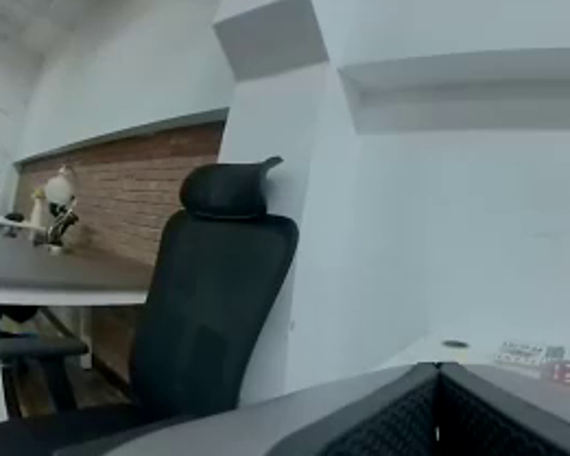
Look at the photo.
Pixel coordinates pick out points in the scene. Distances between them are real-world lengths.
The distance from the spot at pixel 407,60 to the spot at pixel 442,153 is 27.9 cm.
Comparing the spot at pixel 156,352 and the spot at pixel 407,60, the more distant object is the spot at pixel 156,352.
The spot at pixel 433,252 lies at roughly 82.1 cm from the camera.
